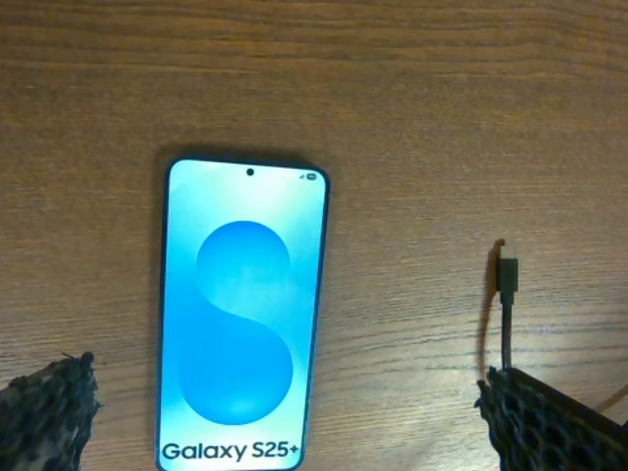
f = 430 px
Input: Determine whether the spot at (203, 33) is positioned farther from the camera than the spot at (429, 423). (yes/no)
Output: No.
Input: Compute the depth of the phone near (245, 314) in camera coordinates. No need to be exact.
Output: 21 centimeters.
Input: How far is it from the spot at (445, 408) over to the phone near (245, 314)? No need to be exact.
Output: 13 centimeters.
